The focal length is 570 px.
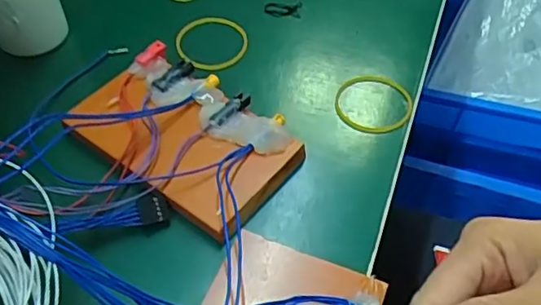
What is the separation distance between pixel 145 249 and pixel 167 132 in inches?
2.73

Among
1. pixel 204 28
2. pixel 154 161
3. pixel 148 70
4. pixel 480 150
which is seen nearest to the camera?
pixel 154 161

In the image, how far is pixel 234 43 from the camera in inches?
15.40

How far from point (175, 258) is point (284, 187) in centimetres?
6.8

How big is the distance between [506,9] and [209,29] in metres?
0.499

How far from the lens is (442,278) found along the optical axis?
25.1 centimetres

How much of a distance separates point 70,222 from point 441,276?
6.82 inches

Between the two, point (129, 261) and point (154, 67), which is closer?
point (129, 261)

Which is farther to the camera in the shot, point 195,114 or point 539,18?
point 539,18

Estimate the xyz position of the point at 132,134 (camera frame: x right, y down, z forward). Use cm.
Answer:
(-7.6, -1.0, 31.5)

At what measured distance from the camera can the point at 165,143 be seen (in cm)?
31.5

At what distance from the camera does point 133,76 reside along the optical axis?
1.121 ft

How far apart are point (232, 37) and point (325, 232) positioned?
0.163m

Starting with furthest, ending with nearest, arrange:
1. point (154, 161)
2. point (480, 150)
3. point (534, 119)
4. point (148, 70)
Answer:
point (480, 150)
point (534, 119)
point (148, 70)
point (154, 161)

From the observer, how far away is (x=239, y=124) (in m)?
0.313

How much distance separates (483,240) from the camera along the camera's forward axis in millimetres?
254

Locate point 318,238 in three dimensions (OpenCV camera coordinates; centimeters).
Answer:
(2.4, 4.3, 29.0)

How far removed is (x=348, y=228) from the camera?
11.73 inches

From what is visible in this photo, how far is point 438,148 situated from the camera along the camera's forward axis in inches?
30.18

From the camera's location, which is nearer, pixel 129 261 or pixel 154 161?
pixel 129 261

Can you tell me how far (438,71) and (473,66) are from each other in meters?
0.048

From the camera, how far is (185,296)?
0.866ft

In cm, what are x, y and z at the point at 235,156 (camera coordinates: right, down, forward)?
(-1.9, 0.2, 30.0)
